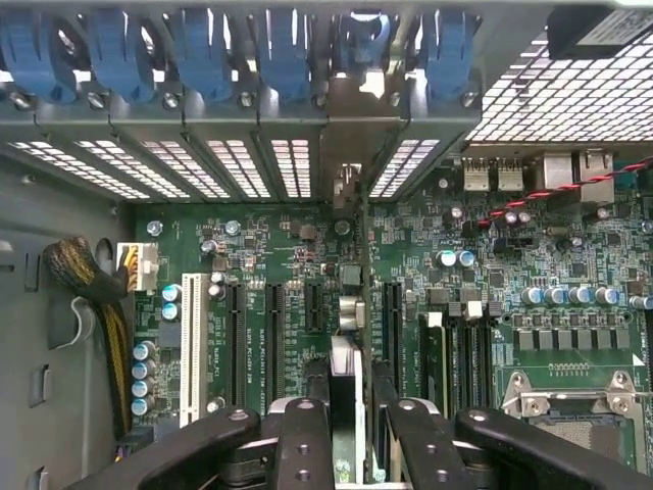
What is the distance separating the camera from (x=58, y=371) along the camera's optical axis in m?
0.161

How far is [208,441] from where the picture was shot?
87 millimetres

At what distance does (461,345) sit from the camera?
0.209 m

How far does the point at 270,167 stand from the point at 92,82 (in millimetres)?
64

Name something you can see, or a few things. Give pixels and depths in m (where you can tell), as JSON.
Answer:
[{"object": "green motherboard", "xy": [275, 255], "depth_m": 0.215}, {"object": "gpu", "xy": [349, 305]}, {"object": "processor socket", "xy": [571, 408], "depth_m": 0.209}]

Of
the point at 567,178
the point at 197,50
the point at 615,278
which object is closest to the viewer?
the point at 197,50

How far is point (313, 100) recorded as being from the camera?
4.35 inches

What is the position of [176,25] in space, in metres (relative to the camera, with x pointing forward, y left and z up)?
(0.091, 0.034, 0.052)

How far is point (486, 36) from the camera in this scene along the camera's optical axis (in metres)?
0.097

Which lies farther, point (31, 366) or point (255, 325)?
point (255, 325)

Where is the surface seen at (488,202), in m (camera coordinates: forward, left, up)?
(0.218, -0.089, 0.026)

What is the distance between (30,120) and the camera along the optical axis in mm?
109

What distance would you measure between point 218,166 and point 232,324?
8.9 cm

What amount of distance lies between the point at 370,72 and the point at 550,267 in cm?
16.4

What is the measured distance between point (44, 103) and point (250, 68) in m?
0.057

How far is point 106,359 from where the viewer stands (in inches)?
7.70

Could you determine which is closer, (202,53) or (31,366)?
(202,53)

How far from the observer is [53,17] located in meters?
0.094
